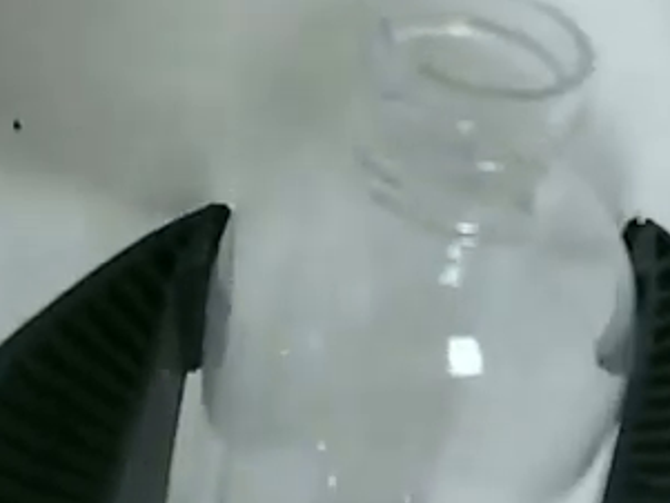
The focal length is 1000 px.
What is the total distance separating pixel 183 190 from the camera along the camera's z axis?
0.409ft

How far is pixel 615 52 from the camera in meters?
0.109

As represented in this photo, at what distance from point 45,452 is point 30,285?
4.7 centimetres

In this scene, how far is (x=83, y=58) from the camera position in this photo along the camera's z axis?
0.114 m

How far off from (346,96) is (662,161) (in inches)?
1.48

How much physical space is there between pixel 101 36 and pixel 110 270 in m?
0.027

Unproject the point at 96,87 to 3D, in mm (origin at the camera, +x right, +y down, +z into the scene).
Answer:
(-28, -19, 117)

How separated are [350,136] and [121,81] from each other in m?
0.028

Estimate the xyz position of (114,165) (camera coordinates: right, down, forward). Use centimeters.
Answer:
(-2.7, -1.1, 12.3)

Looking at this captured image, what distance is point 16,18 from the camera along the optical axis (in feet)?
0.368

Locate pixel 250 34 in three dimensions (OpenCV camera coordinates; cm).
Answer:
(-1.0, -2.4, 11.1)

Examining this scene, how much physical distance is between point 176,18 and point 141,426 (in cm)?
4.4

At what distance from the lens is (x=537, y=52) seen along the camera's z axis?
0.363ft

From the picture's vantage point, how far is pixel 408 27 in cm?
11.0

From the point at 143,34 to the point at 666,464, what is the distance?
0.229ft

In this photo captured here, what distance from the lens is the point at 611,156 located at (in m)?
0.118

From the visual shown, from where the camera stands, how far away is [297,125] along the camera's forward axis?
119mm

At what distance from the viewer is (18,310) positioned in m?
0.140
